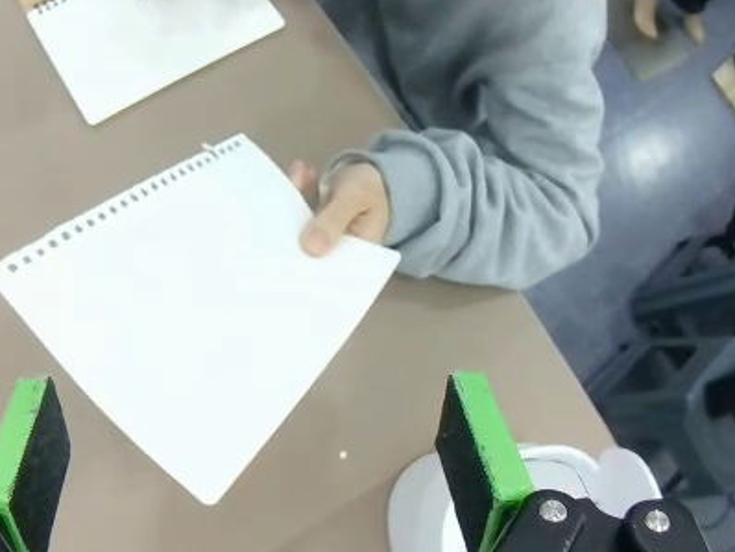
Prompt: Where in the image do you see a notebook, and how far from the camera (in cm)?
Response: (x=141, y=24), 57.2 cm

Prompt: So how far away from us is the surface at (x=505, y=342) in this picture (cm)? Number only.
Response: 59.1

